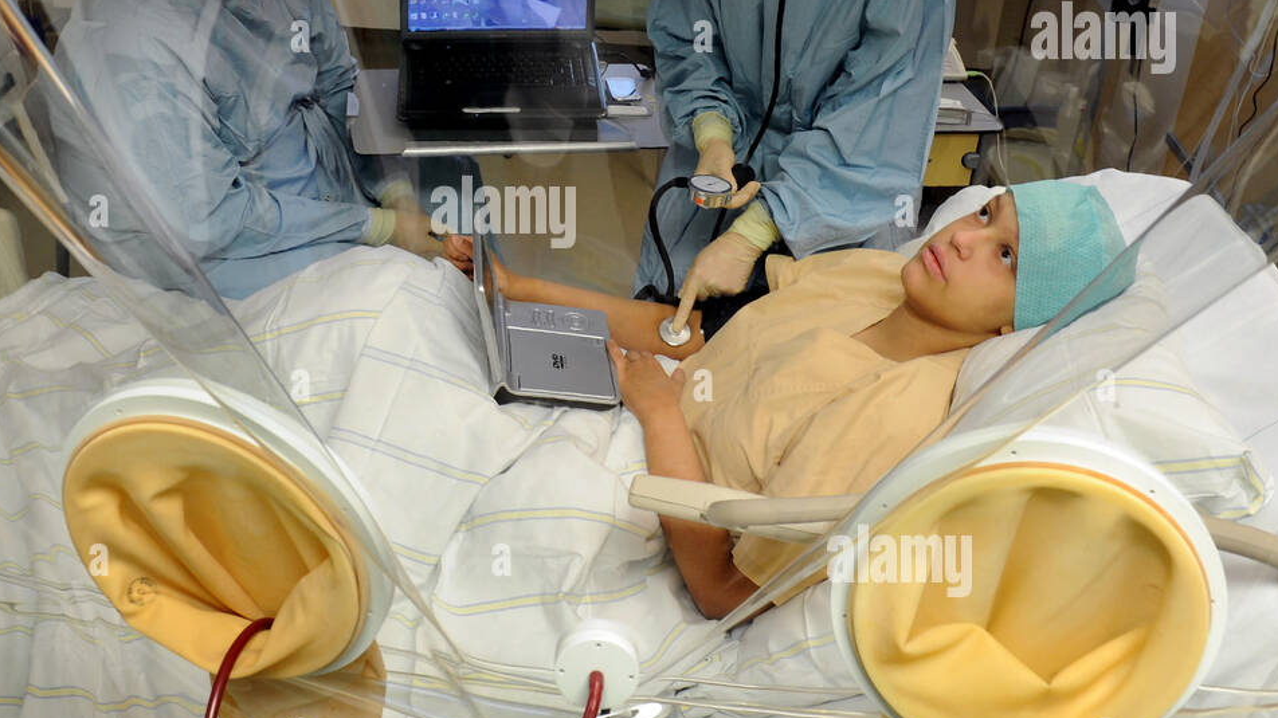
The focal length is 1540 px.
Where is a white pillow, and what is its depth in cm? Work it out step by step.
Location: (1116, 369)
Edge pixels: (959, 192), (1238, 517)
Size in the image = √((1238 − 959)² + (517 − 192)²) = 428 px
True size ≈ 42.2 cm
Distance from the camera = focal length × true size ÷ size in the image = 1540 × 42.2 ÷ 428 = 151.8 cm
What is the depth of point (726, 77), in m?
2.271
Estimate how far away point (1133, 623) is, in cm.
142.1
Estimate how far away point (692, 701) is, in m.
1.647
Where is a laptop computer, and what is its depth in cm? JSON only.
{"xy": [498, 20], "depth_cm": 232.1}
